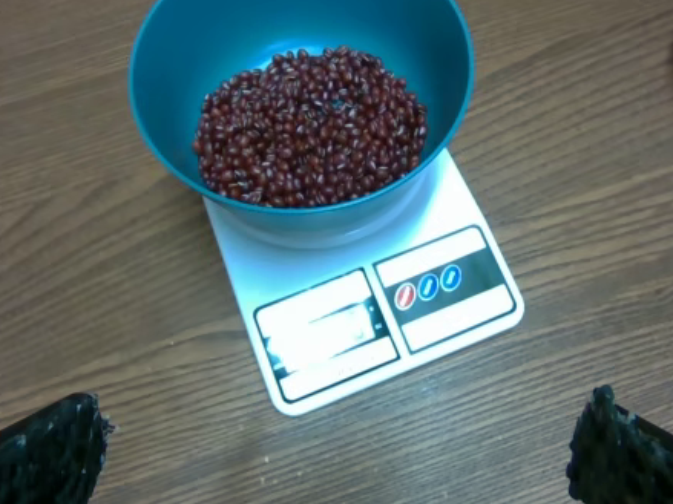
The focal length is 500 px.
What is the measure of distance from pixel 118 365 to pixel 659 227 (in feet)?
1.13

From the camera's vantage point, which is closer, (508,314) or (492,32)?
(508,314)

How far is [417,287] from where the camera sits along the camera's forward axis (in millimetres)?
286

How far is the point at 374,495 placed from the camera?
10.51 inches

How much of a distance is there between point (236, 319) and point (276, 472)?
0.294 feet

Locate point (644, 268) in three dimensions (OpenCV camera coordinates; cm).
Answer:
(19.1, 1.0, 30.3)

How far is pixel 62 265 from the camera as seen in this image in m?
0.32

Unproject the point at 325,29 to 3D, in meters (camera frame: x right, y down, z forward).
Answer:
(-0.007, -0.139, 0.310)

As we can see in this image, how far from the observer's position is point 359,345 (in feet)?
0.91

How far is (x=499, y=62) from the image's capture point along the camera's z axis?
362mm

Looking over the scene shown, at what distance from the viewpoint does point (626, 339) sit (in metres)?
0.29

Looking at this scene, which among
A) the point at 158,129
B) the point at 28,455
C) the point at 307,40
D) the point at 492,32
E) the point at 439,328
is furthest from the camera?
the point at 492,32

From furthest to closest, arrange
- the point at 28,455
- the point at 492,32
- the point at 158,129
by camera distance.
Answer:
the point at 492,32
the point at 158,129
the point at 28,455

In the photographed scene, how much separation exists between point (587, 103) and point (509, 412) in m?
0.22

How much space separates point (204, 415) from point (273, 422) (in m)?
0.04

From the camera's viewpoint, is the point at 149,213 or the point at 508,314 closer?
the point at 508,314

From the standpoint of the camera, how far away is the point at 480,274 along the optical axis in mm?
287

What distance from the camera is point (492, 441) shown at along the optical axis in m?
0.27

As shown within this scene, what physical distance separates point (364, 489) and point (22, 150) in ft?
1.05

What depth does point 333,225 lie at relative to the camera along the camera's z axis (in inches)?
9.66

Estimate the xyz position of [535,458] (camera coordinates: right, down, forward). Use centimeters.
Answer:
(10.9, 11.3, 26.9)

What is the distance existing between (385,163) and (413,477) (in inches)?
6.69
